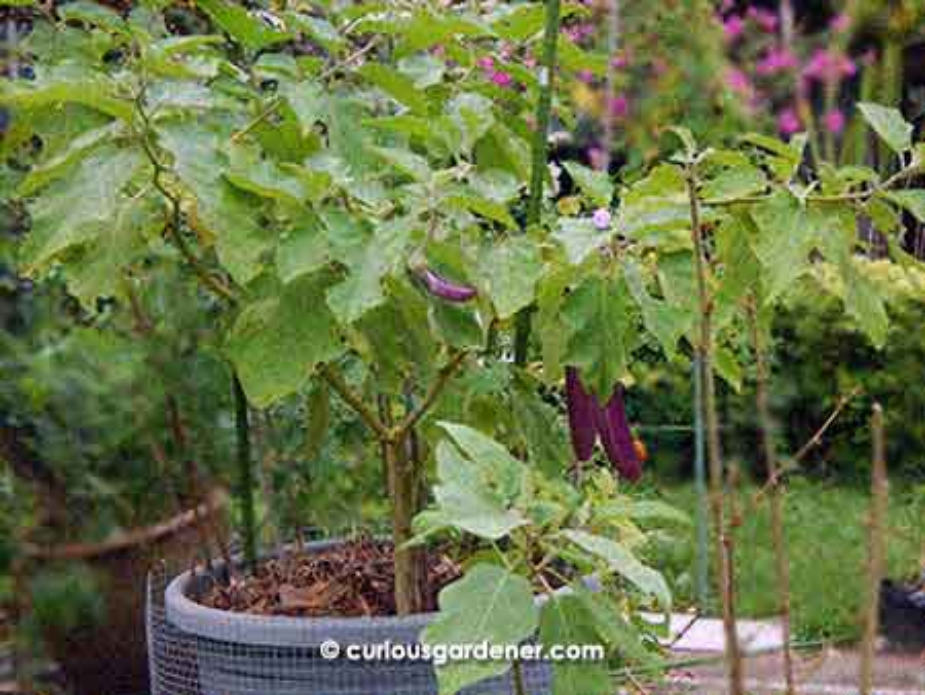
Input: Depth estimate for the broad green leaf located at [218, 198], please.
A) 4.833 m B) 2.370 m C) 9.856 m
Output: B) 2.370 m
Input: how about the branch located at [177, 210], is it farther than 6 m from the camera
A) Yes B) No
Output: B) No
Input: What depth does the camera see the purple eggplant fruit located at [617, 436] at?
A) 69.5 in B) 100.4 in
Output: B) 100.4 in
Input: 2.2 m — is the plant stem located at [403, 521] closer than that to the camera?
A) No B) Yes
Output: A) No
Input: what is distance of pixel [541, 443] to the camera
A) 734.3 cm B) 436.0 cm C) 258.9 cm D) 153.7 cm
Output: C) 258.9 cm
